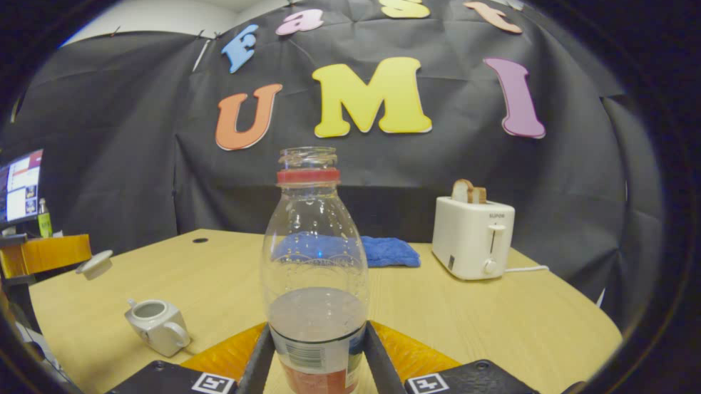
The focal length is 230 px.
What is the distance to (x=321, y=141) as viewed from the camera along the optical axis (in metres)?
0.725

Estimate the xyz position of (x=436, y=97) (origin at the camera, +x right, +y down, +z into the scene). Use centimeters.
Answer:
(26.7, -35.3, 62.4)

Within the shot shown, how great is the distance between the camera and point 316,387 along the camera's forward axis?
98 mm

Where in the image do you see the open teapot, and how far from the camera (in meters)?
(157, 323), 0.135 meters

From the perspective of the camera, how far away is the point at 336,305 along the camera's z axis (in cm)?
9.8

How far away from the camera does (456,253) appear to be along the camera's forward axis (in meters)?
0.408

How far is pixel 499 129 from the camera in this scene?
1.881 feet

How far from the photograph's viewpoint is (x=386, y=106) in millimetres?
669

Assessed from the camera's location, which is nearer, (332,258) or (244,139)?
(332,258)

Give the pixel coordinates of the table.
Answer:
[505, 318]

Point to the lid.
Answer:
(95,263)

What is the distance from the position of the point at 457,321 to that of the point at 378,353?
22.0cm

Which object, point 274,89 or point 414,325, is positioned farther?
point 274,89

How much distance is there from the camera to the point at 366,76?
681mm

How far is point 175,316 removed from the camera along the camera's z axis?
16.0cm

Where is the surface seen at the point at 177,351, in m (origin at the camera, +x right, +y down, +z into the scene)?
(-0.184, 0.181, 0.144)

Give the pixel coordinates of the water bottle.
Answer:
(315, 296)

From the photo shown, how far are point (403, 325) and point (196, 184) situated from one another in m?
0.947

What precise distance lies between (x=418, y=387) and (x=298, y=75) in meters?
0.929

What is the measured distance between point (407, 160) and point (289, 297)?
0.625 metres

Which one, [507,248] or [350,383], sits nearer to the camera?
[350,383]
